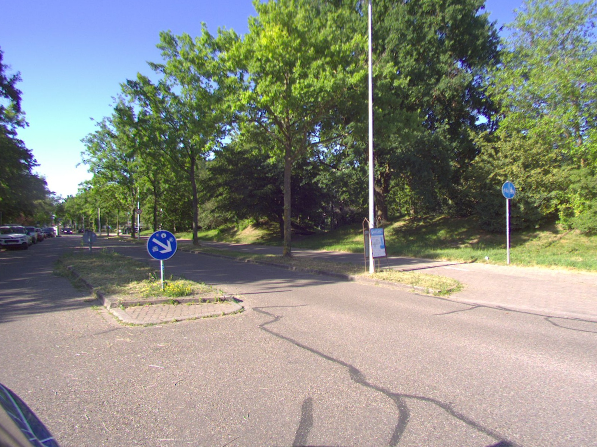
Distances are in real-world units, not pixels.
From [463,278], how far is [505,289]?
154 cm

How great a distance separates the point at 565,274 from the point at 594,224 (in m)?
9.79

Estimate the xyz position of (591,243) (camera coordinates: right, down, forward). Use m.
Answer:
(12.65, 0.82, 15.63)

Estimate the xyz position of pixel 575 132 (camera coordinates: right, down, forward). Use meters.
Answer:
(14.75, -4.75, 19.28)

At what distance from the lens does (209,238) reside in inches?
1505

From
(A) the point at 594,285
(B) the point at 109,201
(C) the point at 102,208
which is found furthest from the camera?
(C) the point at 102,208

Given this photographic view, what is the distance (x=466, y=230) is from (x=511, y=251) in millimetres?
6568

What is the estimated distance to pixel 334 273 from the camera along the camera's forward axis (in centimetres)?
1184

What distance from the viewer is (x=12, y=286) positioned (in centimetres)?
939

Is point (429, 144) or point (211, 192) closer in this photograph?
point (429, 144)

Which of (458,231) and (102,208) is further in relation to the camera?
(102,208)

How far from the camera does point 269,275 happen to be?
37.7 feet

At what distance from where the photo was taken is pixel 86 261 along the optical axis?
48.0ft

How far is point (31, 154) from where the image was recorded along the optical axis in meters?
33.9

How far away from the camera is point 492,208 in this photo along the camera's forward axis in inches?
743

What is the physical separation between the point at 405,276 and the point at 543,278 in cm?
364

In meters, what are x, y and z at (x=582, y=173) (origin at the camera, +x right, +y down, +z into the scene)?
(13.28, -2.26, 16.93)

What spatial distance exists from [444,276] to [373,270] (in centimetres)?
220

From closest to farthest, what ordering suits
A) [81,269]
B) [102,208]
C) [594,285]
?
1. [594,285]
2. [81,269]
3. [102,208]

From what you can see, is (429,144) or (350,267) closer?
(350,267)

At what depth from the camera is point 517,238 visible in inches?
706

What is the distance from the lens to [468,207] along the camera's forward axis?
23404 mm

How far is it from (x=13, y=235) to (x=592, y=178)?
117ft
